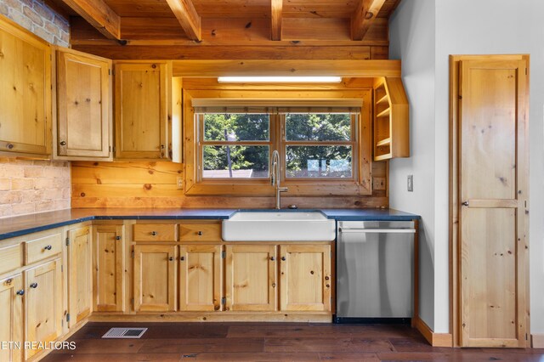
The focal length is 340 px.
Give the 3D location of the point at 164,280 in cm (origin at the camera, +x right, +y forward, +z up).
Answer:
(-87, 275, -81)

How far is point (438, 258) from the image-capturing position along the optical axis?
2.45 m

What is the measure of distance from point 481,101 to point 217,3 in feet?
7.61

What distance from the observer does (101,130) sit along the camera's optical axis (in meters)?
2.92

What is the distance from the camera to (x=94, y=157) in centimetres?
289

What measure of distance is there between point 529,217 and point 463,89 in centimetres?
101

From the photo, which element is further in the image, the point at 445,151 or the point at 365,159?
the point at 365,159

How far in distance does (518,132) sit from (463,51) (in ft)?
2.24

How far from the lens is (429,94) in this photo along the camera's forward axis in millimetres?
2508

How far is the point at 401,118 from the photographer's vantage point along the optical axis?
9.20 ft

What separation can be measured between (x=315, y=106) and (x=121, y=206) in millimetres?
2145

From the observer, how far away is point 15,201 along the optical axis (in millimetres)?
2664

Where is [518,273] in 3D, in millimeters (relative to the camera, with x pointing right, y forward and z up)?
(1724, 2373, -644)

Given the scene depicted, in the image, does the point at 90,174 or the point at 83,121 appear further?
the point at 90,174

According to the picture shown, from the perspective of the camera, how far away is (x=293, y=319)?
281 centimetres

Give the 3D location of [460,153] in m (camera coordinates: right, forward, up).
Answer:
(1.33, 2.39, 0.19)

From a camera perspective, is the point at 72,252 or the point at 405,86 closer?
the point at 72,252

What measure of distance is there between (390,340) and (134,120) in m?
2.74

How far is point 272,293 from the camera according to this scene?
9.02 ft

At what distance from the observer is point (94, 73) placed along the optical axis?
9.45ft

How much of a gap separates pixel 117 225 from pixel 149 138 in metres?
0.79
